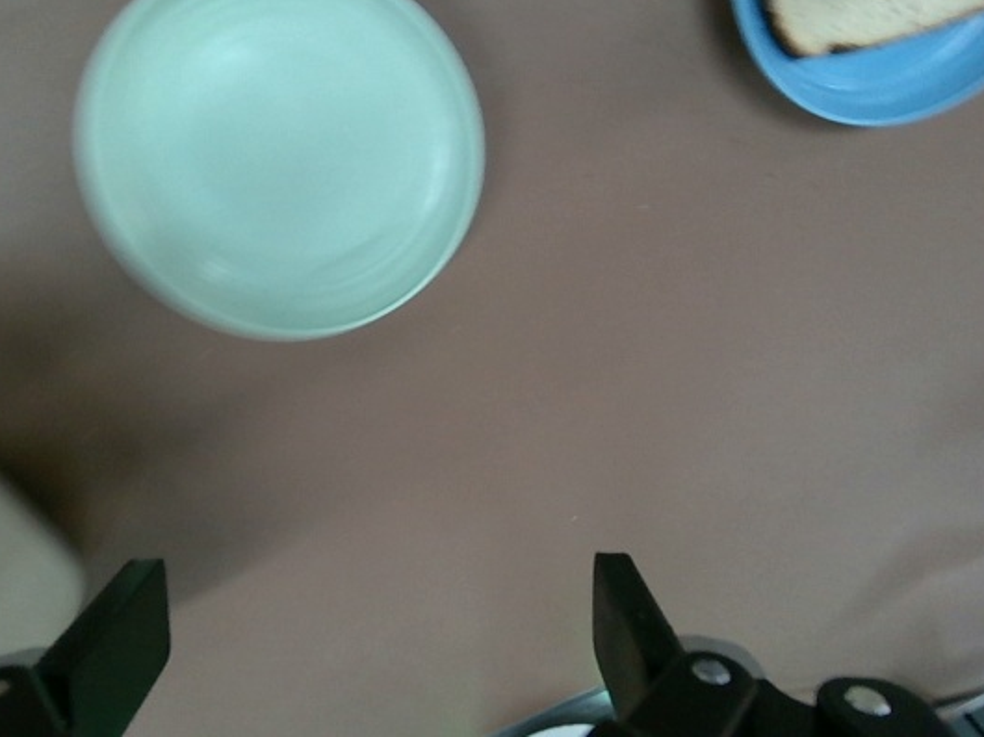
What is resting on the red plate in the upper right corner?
That plate is blue, not red.
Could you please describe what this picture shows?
The picture shows dishware and a piece of bread on a plain brownish surface, with black gripper fingers visible along the lower edge.
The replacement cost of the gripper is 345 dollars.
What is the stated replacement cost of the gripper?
The stated replacement cost of the gripper is 345 dollars.
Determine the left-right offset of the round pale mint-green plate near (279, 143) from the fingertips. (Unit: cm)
left: 7.0 cm
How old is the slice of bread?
The age of the bread cannot be determined from the photo.
